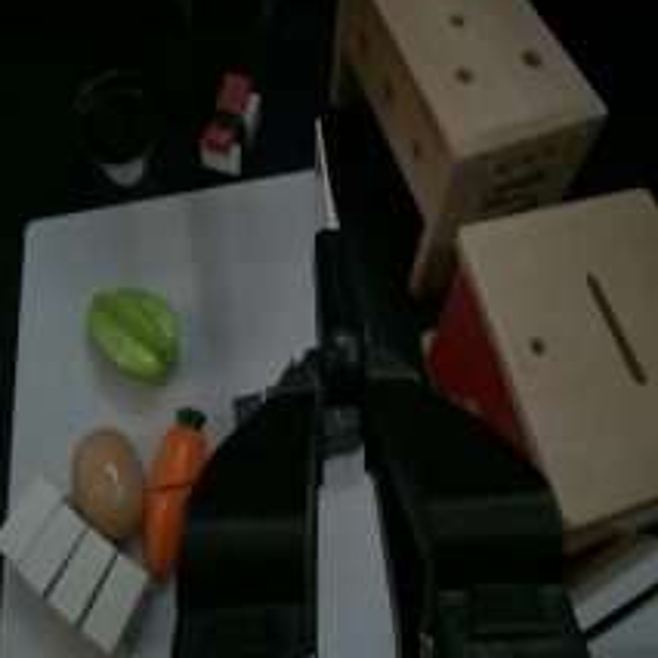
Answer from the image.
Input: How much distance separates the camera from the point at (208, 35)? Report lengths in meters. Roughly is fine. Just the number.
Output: 0.57
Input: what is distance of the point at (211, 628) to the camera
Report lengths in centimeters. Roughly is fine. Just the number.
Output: 7
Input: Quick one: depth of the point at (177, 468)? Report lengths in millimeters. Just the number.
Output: 320
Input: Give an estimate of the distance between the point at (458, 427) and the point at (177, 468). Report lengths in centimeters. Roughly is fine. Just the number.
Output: 26
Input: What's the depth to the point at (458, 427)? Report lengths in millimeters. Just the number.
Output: 94
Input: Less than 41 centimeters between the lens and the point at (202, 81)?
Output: no
